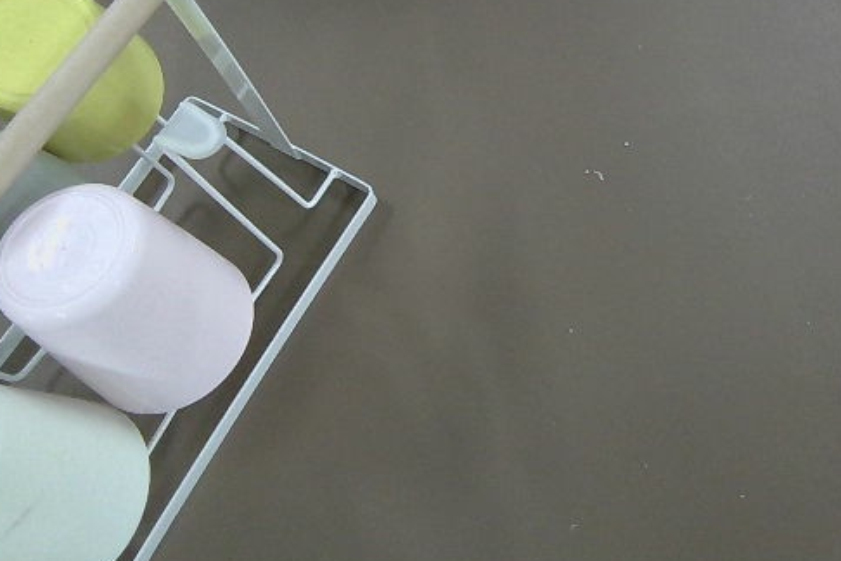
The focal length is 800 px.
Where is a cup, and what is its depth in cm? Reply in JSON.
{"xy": [132, 303], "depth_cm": 28.4}
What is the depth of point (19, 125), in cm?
28.7
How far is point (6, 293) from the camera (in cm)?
27.4
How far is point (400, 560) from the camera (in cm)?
38.4
